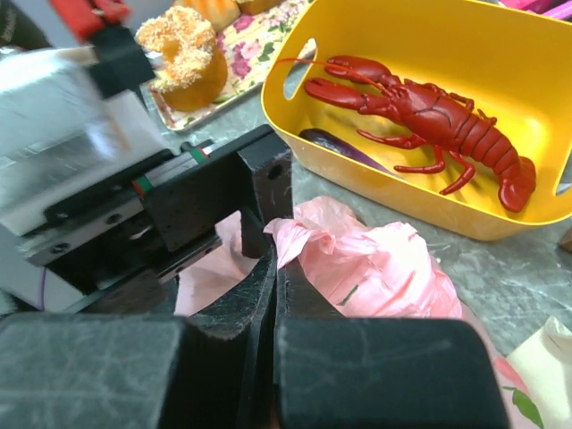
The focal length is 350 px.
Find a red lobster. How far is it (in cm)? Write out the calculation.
Location: (440, 118)
Edges: (336, 83), (535, 188)
Size in the image = √((535 − 336)² + (188 − 83)²) = 225 px
Real size ≈ 24.7 cm
Depth = focal length × real size / size in the image = 350 × 24.7 / 225 = 38.4 cm
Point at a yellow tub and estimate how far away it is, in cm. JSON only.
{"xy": [501, 57], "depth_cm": 37.8}
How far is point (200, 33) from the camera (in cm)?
45.3
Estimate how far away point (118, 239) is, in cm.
15.6
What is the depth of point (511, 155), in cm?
36.1
